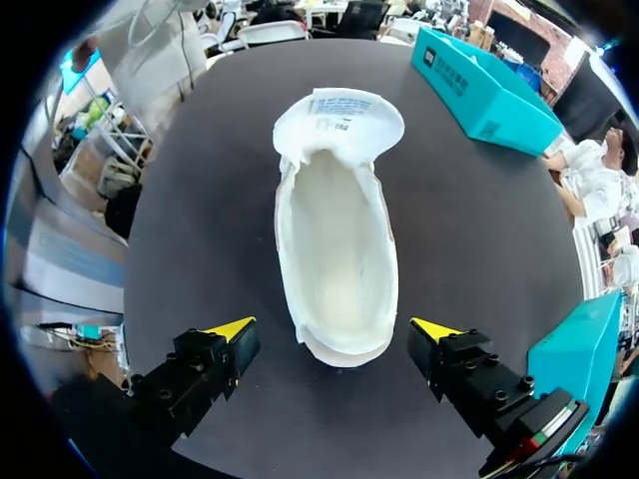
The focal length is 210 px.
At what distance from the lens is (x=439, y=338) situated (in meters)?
0.077

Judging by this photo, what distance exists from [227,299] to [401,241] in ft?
0.719

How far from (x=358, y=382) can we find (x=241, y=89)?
59.0 centimetres

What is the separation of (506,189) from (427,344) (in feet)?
1.225

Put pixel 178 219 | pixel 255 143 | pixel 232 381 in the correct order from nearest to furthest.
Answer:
1. pixel 232 381
2. pixel 178 219
3. pixel 255 143

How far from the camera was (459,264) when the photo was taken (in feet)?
0.779

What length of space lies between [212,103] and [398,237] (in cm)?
48.5

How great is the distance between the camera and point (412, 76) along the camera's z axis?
0.387 meters

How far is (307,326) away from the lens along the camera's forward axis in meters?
0.125

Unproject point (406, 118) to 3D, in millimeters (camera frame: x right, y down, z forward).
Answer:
(135, -235, 319)

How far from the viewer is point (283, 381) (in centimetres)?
19.2

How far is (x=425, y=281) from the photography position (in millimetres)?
230

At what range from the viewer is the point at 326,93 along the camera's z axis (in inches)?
3.35

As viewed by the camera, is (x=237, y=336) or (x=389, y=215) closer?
(x=237, y=336)

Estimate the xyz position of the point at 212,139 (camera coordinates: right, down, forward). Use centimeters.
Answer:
(-21.8, -19.2, 29.8)

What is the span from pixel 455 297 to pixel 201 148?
0.460 meters

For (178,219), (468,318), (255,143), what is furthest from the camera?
(255,143)

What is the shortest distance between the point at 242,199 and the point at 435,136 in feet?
1.107

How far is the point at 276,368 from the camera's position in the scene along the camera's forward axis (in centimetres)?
19.7

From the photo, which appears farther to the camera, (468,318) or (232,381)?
(468,318)

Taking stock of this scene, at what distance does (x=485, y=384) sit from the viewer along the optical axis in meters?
0.043

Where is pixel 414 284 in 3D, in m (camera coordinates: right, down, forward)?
(0.095, 0.046, 0.229)

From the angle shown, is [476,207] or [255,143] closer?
[476,207]
